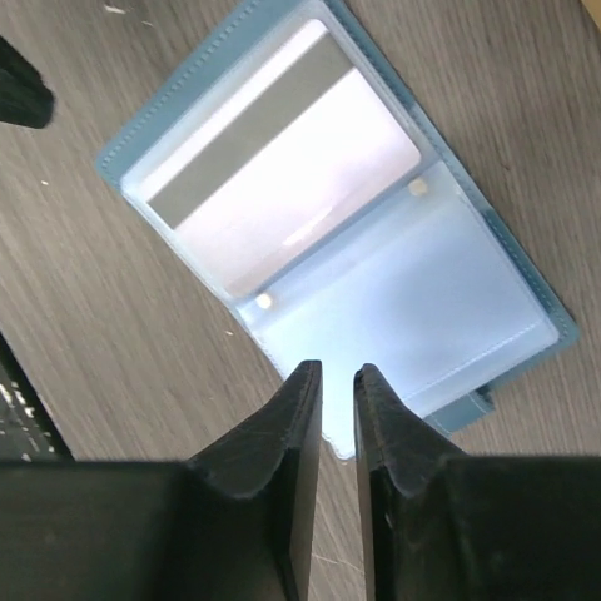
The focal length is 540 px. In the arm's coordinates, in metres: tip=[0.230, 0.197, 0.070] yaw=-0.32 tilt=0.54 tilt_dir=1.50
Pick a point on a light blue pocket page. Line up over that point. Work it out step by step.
Light blue pocket page: at (283, 163)
Going straight down, the gripper lands at: (356, 309)
Error right in the picture ≈ -0.025 m
Error up in the picture ≈ 0.052 m
Picture right, in the arm's axes = (cos(yaw), sin(yaw)) = (cos(-0.32), sin(-0.32)) = (0.949, -0.315)
Picture up, in the arm's axes = (-sin(yaw), cos(yaw)) = (0.315, 0.949)
Move = error right × picture right + error up × picture up = -0.025 × (0.949, -0.315) + 0.052 × (0.315, 0.949) = (-0.007, 0.057) m
Goal = tip + move = (0.230, 0.197) + (-0.007, 0.057) = (0.223, 0.254) m
Length of the move = √((-0.007)² + 0.057²) = 0.057 m
Lined up already (within 0.02 m)? 0.057 ≥ 0.02, so no
